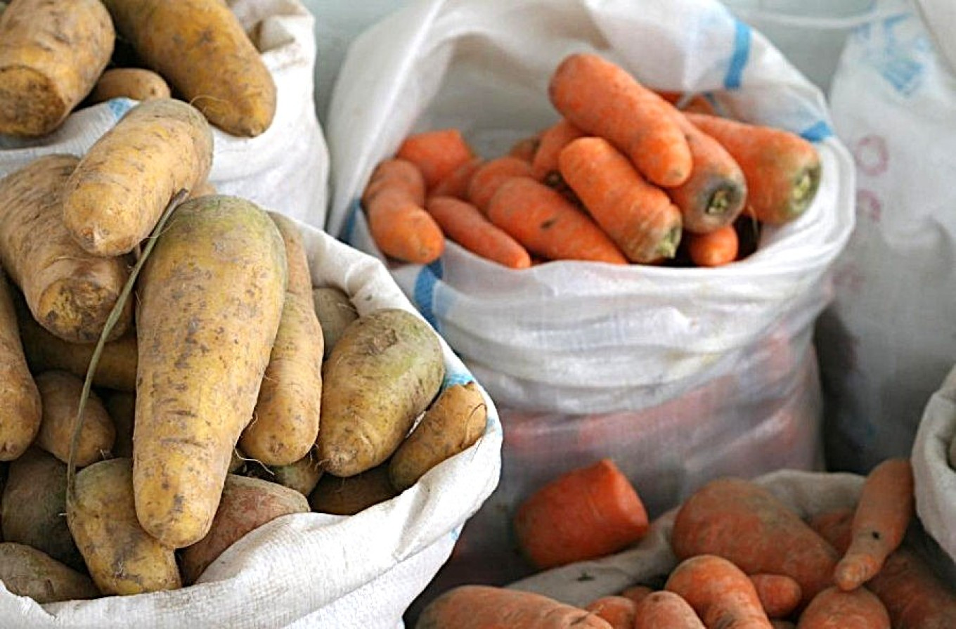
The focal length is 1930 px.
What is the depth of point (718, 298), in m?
1.66
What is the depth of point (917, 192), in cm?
180.2
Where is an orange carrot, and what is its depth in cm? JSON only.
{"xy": [753, 533], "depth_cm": 159.6}
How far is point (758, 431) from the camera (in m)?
1.79
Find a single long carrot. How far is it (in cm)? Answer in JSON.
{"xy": [623, 116], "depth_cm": 174.2}
